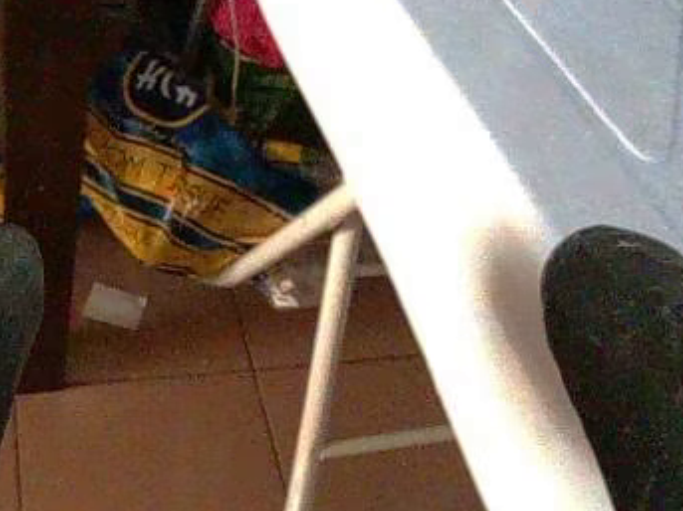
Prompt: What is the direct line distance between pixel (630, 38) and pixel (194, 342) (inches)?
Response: 31.4 in

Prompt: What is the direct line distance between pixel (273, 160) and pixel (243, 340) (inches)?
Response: 9.3 in

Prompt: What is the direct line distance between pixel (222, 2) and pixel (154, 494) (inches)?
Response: 21.8 in

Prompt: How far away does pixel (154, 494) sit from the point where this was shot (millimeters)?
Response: 828 mm

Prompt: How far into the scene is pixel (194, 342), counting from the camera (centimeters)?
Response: 94.9 cm

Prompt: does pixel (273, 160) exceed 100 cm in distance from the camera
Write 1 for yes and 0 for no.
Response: 0

